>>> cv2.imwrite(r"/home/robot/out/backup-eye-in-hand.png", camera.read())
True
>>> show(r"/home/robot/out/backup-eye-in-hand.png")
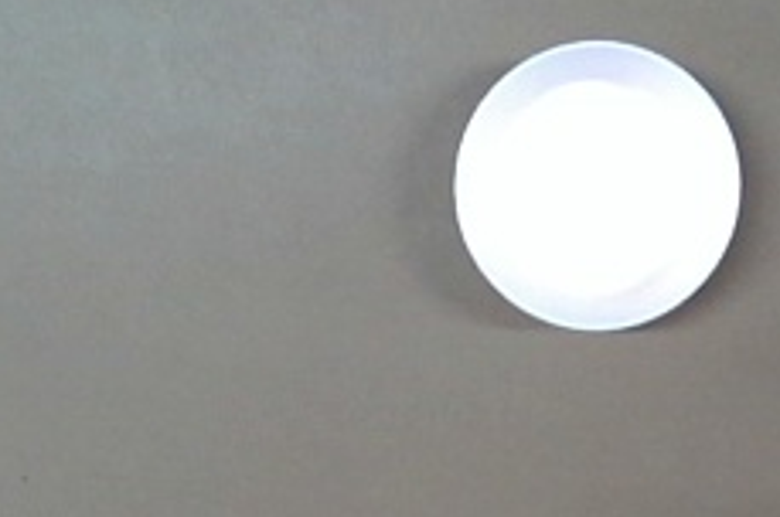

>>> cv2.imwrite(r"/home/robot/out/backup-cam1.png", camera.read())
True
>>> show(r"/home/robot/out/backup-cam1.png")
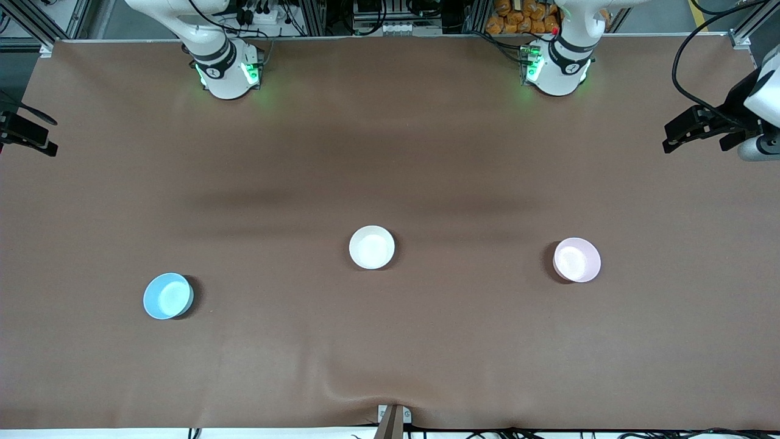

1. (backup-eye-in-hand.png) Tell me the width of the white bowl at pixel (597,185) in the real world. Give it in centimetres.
12.4
